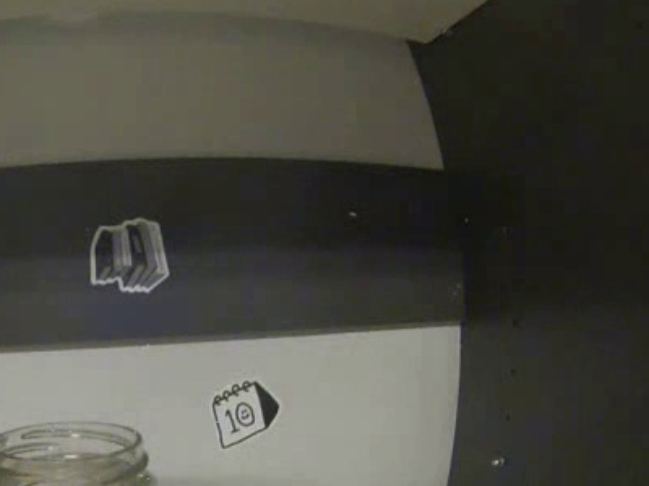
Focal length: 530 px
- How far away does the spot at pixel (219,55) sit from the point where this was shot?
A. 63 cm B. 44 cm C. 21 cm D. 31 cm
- D.
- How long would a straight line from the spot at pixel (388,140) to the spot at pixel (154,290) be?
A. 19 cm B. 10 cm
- A.
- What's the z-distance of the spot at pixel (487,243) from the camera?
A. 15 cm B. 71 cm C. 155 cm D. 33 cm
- D.
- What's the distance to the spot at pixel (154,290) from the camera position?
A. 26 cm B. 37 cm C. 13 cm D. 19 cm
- A.
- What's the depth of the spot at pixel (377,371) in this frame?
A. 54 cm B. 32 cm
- B.
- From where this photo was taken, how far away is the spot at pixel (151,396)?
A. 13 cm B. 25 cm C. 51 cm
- B.
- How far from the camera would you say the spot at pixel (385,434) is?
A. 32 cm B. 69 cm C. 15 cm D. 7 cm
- A.
